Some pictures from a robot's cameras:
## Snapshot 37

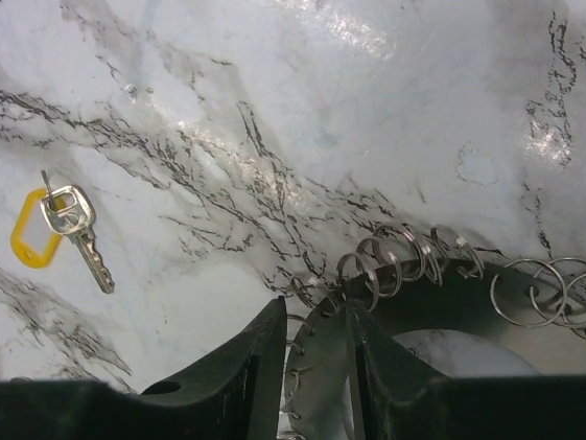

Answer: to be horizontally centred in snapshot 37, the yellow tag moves right.
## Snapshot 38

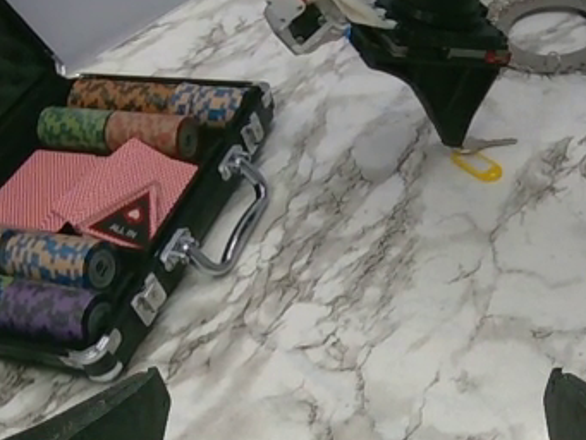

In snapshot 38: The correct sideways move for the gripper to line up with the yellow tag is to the right.
